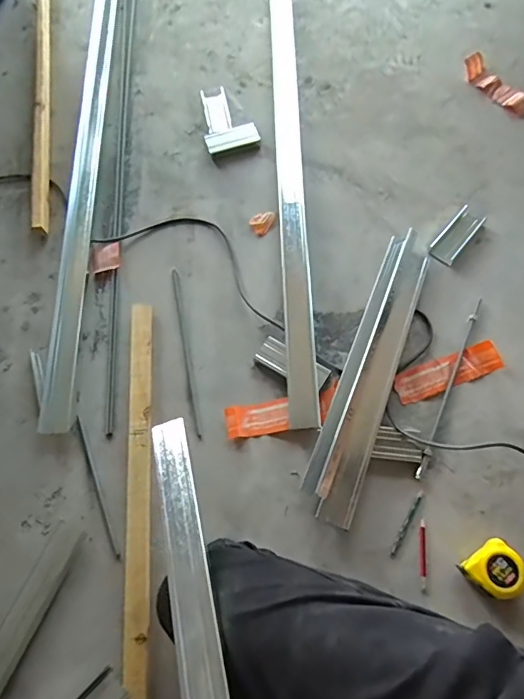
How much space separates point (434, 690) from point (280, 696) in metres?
0.15

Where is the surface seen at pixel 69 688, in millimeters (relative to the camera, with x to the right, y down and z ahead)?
(-256, 451, 624)

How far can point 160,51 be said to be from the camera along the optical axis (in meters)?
1.05

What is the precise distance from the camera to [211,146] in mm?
945

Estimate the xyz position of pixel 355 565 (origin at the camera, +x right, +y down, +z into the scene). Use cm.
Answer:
(13.5, 31.3, 68.0)

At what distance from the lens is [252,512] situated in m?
0.72

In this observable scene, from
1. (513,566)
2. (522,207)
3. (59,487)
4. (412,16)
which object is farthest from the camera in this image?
(412,16)

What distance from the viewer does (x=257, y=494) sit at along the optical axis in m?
0.72

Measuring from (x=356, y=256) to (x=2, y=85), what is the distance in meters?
0.85

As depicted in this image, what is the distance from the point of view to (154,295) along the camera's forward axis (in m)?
0.84

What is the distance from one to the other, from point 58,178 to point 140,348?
1.398 feet

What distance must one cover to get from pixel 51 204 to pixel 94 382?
1.243 ft

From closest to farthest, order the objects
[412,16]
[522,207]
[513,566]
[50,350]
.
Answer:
1. [513,566]
2. [50,350]
3. [522,207]
4. [412,16]

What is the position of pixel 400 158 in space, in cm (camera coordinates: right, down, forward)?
(27.7, -38.3, 94.0)

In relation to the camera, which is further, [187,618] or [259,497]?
[259,497]

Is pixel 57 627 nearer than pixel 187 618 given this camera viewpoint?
No

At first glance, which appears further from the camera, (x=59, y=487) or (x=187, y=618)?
(x=59, y=487)

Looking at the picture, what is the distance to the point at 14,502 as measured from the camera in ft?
2.37

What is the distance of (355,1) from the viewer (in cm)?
109.0

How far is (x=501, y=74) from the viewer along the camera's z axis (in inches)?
39.97

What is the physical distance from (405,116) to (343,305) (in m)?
0.46

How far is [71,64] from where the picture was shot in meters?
1.03

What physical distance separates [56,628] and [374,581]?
45.1 cm
